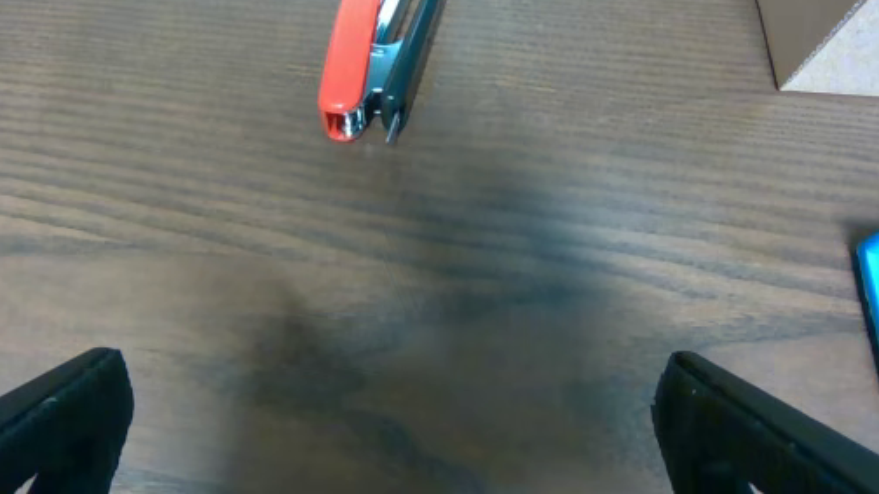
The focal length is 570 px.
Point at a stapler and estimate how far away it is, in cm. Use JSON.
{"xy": [374, 63], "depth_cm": 20.4}
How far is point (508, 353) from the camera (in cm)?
17.2
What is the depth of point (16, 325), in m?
0.184
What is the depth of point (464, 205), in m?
0.196
